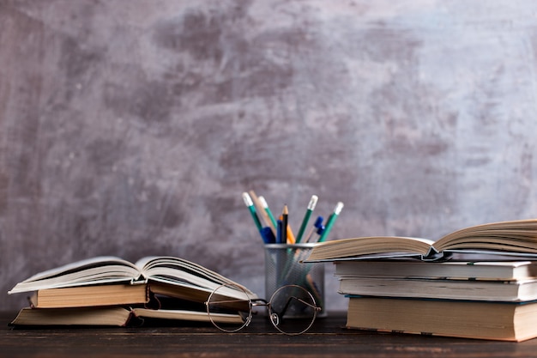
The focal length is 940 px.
What's the depth to the metal mesh pencil cup at column 294, row 273, in cm?
Answer: Roughly 121 centimeters from the viewpoint.
Depth-wise, how much farther is point column 416, row 47 than the round eyeglasses at column 280, row 308, in cm?
Answer: My estimate is 18 centimeters.
The metal mesh pencil cup at column 294, row 273 from the open book at column 121, row 276, distance, in cm?
Answer: About 23 centimeters, straight-line.
Need the closer of the open book at column 121, row 276 and point column 200, row 74 to the camera.
Answer: The open book at column 121, row 276 sits closer.
Give the depth of point column 122, row 27 relative to the camera. Report lengths in cm.
Answer: Looks like 138 centimeters.
Is distance camera to point column 321, row 184 smaller than 300 centimeters?
Answer: yes
